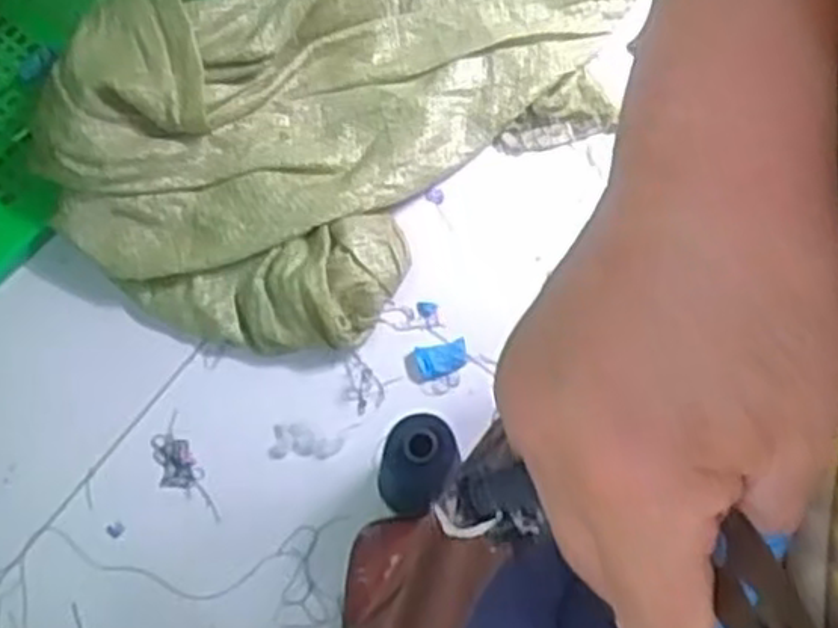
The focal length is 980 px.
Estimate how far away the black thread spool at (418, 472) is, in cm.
73.0
